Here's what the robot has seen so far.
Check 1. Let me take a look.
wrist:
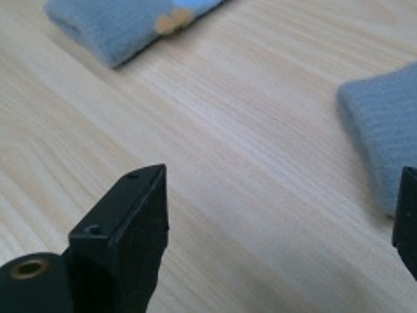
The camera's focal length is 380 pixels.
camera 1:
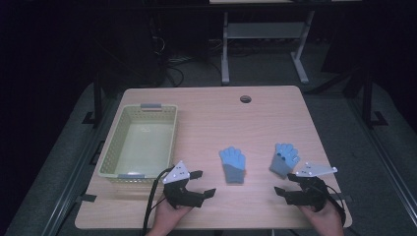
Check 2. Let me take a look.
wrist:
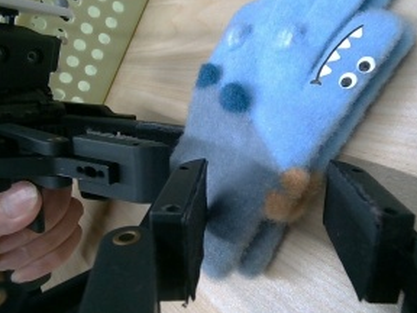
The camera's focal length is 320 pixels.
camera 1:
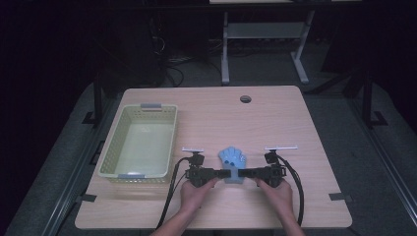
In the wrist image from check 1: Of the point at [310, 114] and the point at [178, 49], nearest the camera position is the point at [310, 114].
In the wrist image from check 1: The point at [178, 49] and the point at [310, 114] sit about 7.4cm from each other.
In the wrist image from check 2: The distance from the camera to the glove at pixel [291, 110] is 11.3cm.
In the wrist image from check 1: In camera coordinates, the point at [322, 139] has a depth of 15.0cm.
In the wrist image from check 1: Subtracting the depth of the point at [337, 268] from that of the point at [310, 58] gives 4.9cm.
